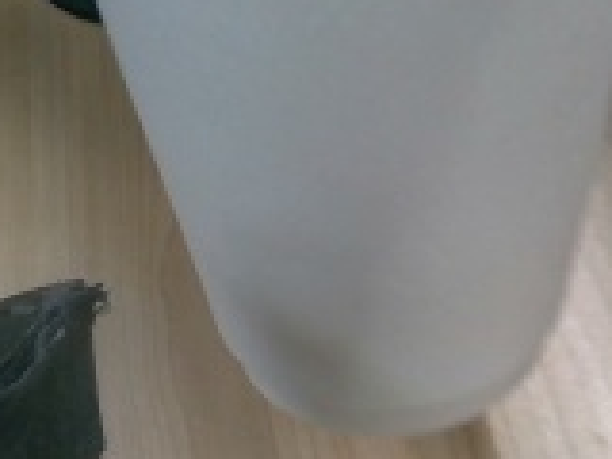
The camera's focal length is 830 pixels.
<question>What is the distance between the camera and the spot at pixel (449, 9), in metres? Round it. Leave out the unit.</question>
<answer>0.09</answer>
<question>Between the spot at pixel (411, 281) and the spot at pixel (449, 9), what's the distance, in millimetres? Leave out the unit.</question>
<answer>40</answer>
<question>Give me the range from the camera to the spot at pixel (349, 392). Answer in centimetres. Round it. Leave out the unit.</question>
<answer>13</answer>
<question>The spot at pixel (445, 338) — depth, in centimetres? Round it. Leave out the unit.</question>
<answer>12</answer>
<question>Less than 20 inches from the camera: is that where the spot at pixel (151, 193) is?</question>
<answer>yes</answer>
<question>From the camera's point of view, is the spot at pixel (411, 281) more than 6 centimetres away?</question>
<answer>yes</answer>
